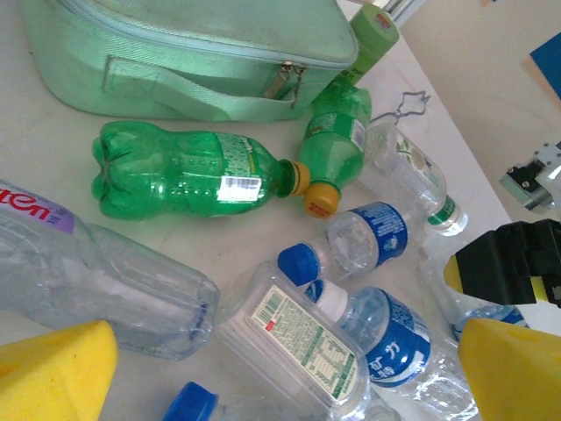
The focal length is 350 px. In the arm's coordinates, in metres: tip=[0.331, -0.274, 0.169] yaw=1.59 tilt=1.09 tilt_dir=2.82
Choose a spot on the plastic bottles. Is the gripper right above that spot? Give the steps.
Plastic bottles: at (294, 338)
Spot straight below the gripper: (151, 380)
Offset right in the picture ≈ 0.062 m
Offset up in the picture ≈ 0.021 m
Picture right, in the arm's axes = (cos(yaw), sin(yaw)) = (cos(1.59), sin(1.59)) = (-0.019, 1.000)
Picture up, in the arm's axes = (-sin(yaw), cos(yaw)) = (-1.000, -0.019)
Move = offset right × picture right + offset up × picture up = 0.062 × (-0.019, 1.000) + 0.021 × (-1.000, -0.019) = (-0.022, 0.062) m
New position = tip + move = (0.331, -0.274) + (-0.022, 0.062) = (0.309, -0.212) m
Distance to move = √((-0.022)² + 0.062²) = 0.066 m
Lined up (within 0.02 m)? 0.066 ≥ 0.02, so no
